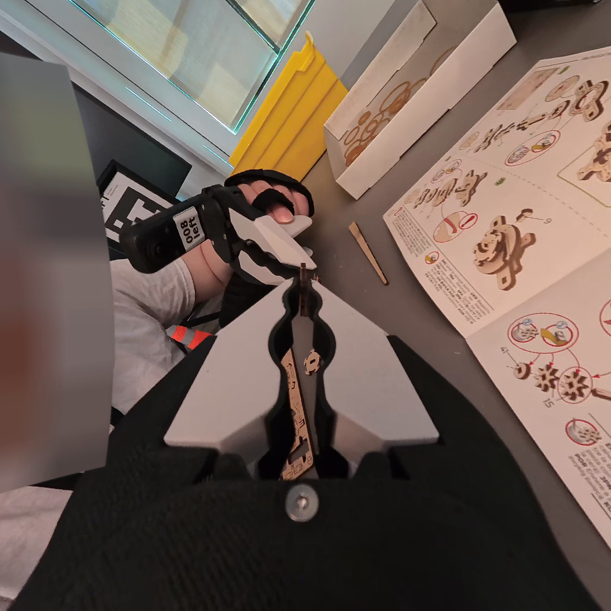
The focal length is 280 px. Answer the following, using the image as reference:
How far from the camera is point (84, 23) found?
2.002 meters

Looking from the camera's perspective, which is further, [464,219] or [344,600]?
[464,219]

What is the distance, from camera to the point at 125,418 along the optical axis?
6.9cm

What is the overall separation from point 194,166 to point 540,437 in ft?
9.382

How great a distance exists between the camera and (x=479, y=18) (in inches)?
9.54

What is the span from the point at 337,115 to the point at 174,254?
0.307 metres

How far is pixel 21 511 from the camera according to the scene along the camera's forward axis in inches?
10.49

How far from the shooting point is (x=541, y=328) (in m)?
0.125

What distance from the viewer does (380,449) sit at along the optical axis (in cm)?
6.4

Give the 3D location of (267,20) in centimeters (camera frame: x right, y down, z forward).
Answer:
(-28.4, -211.8, 210.1)

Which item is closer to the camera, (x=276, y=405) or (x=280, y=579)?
(x=280, y=579)

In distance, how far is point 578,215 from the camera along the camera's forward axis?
0.409 feet

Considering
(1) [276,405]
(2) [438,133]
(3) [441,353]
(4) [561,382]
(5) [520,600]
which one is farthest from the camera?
(2) [438,133]

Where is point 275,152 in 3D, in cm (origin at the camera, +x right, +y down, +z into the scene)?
(-4.8, -24.5, 45.3)

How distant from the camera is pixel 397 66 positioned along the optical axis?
365 mm

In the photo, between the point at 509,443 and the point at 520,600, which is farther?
the point at 509,443

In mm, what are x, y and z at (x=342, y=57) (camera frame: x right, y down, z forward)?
(288, -1928, 2194)

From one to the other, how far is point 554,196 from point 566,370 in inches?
3.14

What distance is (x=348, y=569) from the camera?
0.141ft

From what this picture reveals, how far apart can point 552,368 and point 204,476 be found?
0.444ft

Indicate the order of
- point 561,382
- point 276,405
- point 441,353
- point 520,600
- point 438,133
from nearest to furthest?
point 520,600 < point 276,405 < point 561,382 < point 441,353 < point 438,133

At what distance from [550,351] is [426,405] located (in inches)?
3.43

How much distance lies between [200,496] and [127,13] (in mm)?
3167
